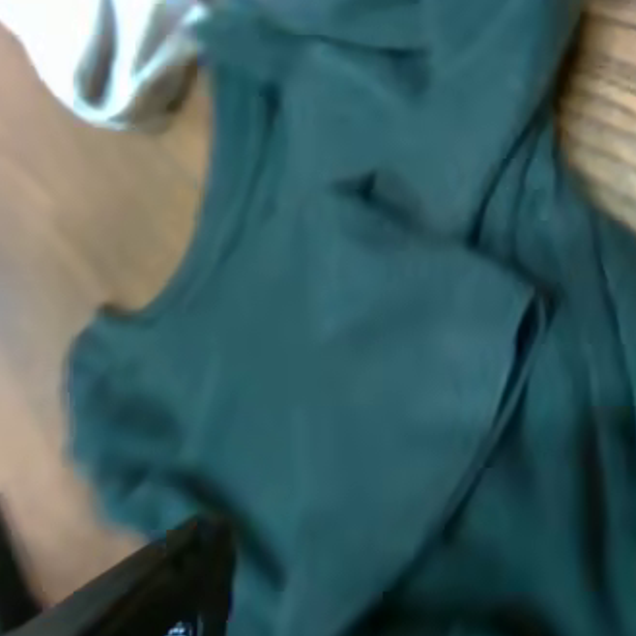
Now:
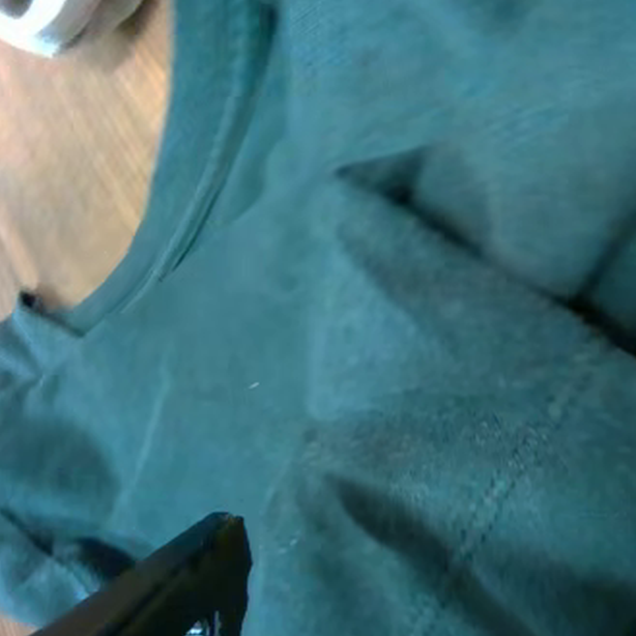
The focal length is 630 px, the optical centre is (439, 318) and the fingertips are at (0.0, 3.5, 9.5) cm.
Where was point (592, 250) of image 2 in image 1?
[472, 206]
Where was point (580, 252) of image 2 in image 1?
[466, 209]
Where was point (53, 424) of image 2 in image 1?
[132, 396]
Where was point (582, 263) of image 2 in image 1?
[467, 215]
